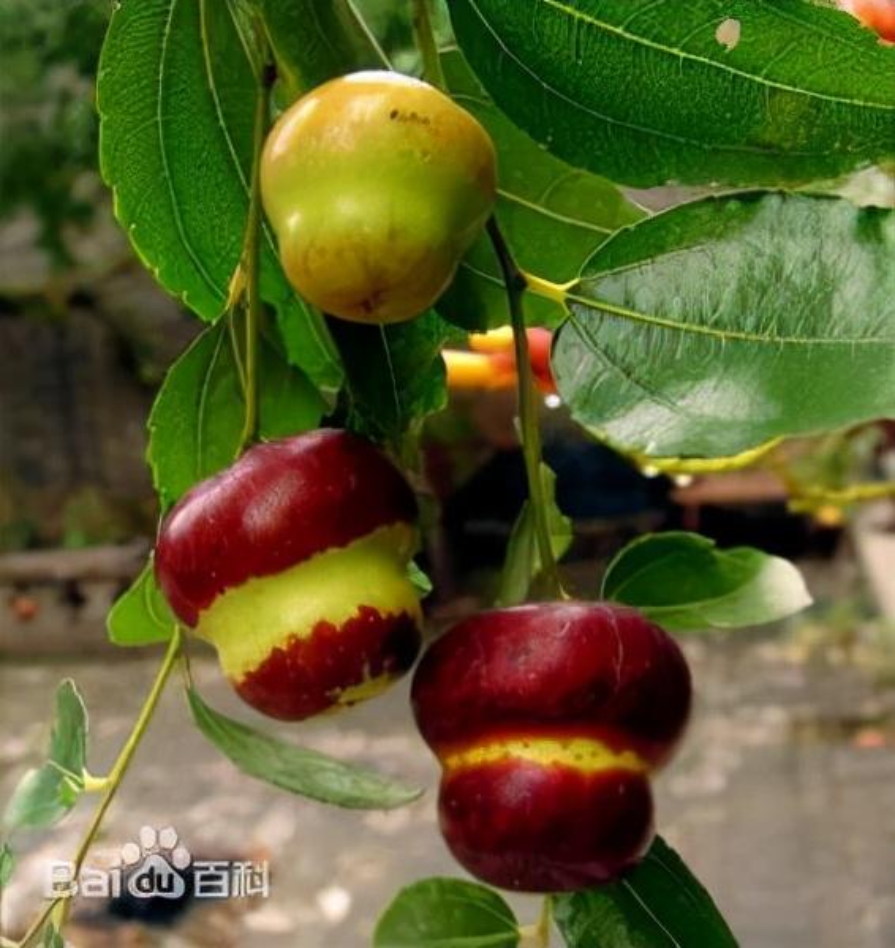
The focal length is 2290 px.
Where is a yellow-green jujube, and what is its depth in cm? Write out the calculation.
Location: (375, 195)
Edges: (353, 318), (397, 75)
Span in the image = √((397 - 353)² + (318 - 75)²) = 247 px
Physical span ≈ 2.7 cm
Depth = focal length × physical span / span in the image = 2290 × 2.7 / 247 = 25.0 cm
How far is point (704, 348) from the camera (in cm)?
25.8
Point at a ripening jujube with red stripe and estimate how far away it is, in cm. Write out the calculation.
Location: (549, 738)
Edges: (521, 890), (577, 602)
Span in the image = √((577 - 521)² + (890 - 602)²) = 293 px
Physical span ≈ 3.3 cm
Depth = focal length × physical span / span in the image = 2290 × 3.3 / 293 = 25.8 cm
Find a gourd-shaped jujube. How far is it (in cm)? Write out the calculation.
Location: (298, 572)
Edges: (272, 443), (326, 708)
Span in the image = √((326 - 272)² + (708 - 443)²) = 270 px
Physical span ≈ 3.0 cm
Depth = focal length × physical span / span in the image = 2290 × 3.0 / 270 = 25.4 cm
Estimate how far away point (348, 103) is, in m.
0.25
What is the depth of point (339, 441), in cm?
26.6
